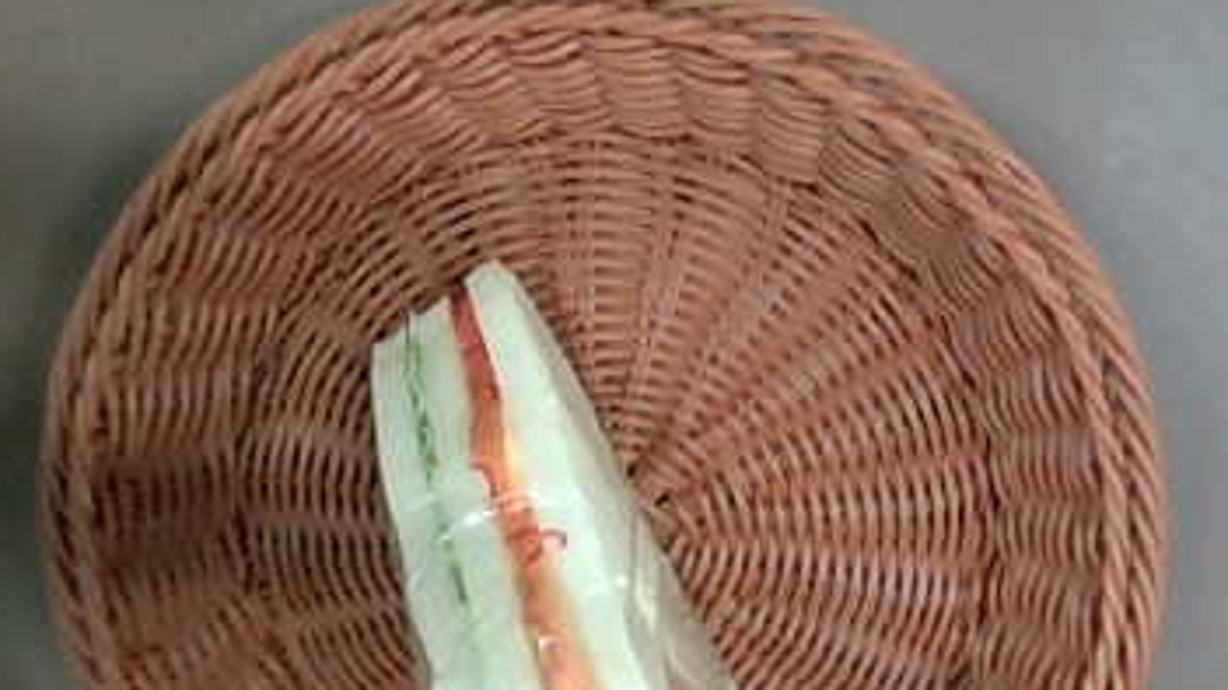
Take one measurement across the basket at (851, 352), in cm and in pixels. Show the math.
Actual size ~ 28.8 cm
Edges: (48, 431), (1160, 590)
Size in the image = sqrt((1160 - 48)**2 + (590 - 431)**2) = 1123 px
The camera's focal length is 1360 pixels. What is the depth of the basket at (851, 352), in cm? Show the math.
Depth = focal length * actual size / size in the image = 1360 * 28.8 / 1123 = 34.9 cm
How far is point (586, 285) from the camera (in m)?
0.370
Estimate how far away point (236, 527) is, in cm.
40.0
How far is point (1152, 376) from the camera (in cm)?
38.9
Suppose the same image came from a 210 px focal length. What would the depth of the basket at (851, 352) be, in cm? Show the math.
Depth = focal length * actual size / size in the image = 210 * 28.8 / 1123 = 5.4 cm
